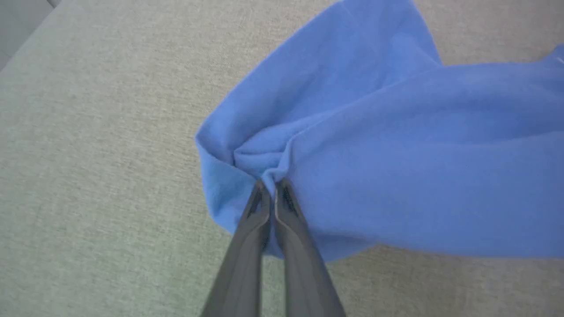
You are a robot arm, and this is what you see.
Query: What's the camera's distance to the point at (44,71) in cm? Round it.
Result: 16 cm
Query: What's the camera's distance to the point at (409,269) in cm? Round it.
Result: 11 cm
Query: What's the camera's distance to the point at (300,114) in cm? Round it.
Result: 13 cm
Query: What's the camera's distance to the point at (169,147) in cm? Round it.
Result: 13 cm
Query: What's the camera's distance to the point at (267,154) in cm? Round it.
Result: 12 cm
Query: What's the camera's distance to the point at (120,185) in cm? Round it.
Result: 13 cm
